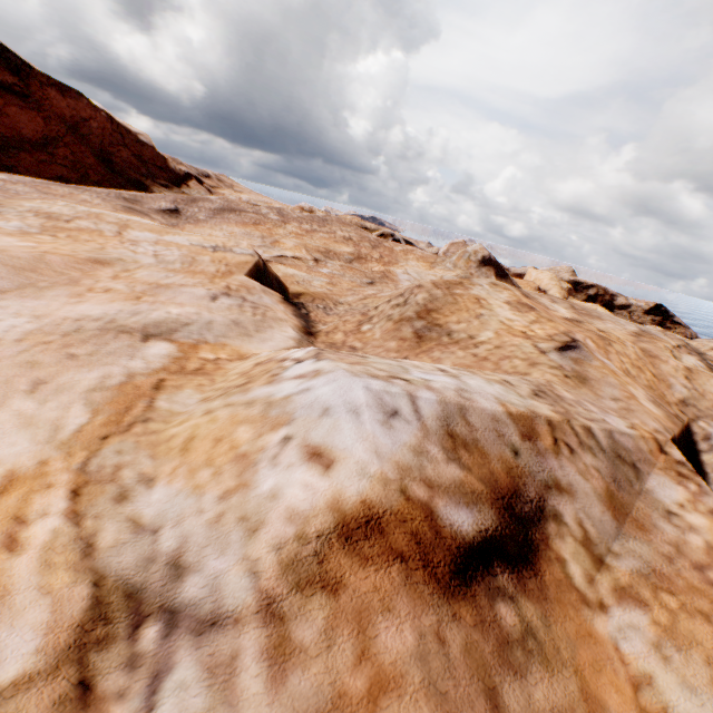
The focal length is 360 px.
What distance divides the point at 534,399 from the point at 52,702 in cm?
441

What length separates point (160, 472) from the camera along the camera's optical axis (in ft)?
9.66

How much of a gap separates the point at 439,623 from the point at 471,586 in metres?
0.38

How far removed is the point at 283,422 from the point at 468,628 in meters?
1.86

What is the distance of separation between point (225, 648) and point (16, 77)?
34029 mm

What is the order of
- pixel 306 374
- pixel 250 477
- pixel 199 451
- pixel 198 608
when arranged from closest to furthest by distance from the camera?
pixel 198 608
pixel 250 477
pixel 199 451
pixel 306 374

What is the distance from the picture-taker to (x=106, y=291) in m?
5.84

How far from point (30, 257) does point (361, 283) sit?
1247cm

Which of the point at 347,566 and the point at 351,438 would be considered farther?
the point at 351,438

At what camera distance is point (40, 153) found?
23.0 m

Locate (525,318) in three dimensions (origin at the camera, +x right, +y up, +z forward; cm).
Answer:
(324, 74, 684)

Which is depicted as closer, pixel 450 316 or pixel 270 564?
pixel 270 564

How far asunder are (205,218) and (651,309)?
64.2 meters

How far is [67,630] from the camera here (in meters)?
2.13

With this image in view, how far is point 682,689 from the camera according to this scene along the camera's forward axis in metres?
2.38

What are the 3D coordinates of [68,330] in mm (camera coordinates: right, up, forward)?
(-3714, 338, 4598)

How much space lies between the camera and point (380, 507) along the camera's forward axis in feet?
7.82

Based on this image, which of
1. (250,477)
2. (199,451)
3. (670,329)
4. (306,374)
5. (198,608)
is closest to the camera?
(198,608)

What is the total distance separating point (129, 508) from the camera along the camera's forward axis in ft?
8.91

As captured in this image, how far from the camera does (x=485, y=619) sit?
2.22 metres

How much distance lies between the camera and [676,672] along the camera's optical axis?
8.04 feet

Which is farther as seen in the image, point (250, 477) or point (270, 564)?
point (250, 477)

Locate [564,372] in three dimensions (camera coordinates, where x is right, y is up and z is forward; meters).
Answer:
(3.01, -0.23, 5.16)
